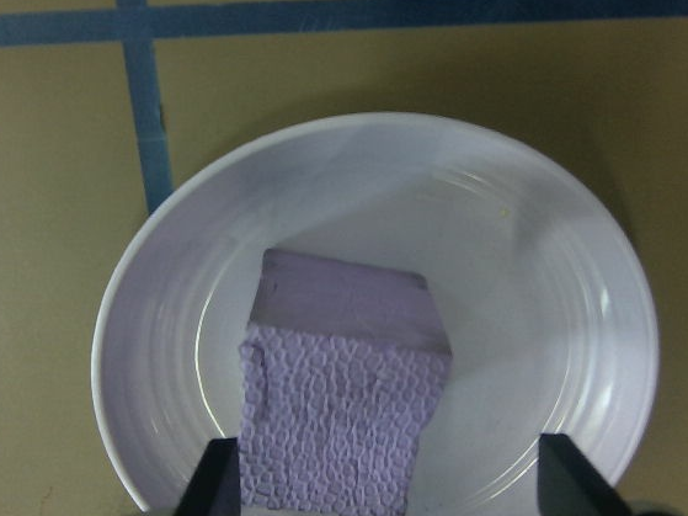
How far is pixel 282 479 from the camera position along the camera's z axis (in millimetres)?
162

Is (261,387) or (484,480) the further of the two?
(484,480)

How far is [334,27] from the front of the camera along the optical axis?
0.183 m

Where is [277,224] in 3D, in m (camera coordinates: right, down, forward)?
(-0.023, -0.012, 0.197)

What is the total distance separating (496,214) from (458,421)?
0.088m

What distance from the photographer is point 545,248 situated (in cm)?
20.2

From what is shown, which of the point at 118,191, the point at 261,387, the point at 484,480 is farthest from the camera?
the point at 484,480

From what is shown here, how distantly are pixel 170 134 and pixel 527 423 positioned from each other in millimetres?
176

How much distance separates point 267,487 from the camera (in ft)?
0.535

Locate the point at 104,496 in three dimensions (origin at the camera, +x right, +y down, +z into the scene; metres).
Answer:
(-0.102, 0.102, 0.243)

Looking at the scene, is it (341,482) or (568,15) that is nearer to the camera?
(341,482)

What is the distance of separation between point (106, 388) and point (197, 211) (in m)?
0.073

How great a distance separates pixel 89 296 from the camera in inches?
8.35

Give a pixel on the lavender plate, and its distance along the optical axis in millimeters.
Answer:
[559, 276], 206 millimeters

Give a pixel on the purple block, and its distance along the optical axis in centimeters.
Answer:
(344, 397), 15.5 centimeters

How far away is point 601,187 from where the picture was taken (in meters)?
0.204

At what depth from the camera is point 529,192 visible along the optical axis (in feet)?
0.617

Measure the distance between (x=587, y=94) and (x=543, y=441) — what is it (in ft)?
0.385

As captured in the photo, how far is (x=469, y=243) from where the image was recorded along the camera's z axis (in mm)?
204
